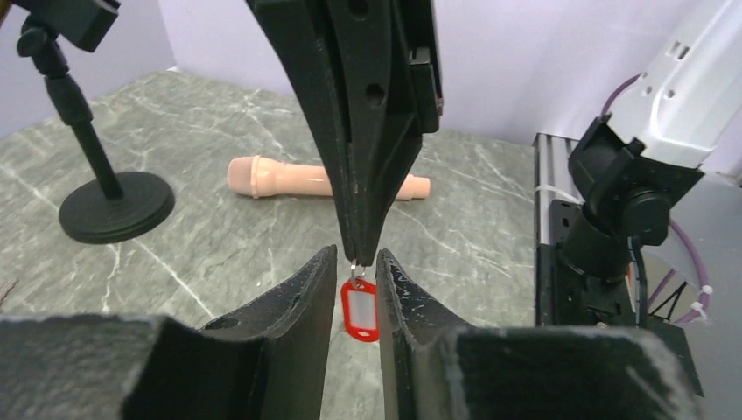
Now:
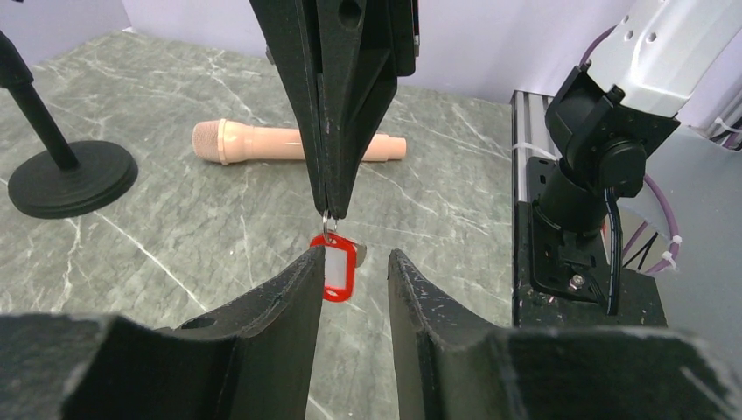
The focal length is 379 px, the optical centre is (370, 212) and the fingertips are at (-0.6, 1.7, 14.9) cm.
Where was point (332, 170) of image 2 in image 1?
[359, 225]
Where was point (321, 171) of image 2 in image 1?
[350, 225]
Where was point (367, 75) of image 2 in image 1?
[393, 138]
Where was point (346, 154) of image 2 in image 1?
[373, 209]
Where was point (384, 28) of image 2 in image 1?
[408, 97]
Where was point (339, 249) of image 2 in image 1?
[366, 293]
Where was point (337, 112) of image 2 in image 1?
[364, 176]
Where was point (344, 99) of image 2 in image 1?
[370, 164]
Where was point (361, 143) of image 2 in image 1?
[388, 197]
